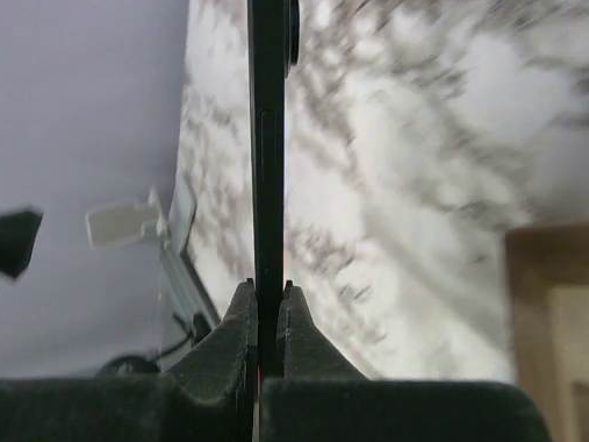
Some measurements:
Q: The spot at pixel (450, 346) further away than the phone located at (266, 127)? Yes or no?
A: yes
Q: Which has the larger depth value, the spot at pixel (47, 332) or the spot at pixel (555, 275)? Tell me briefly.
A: Looks like the spot at pixel (47, 332).
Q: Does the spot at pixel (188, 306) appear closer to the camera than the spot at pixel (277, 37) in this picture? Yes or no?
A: no
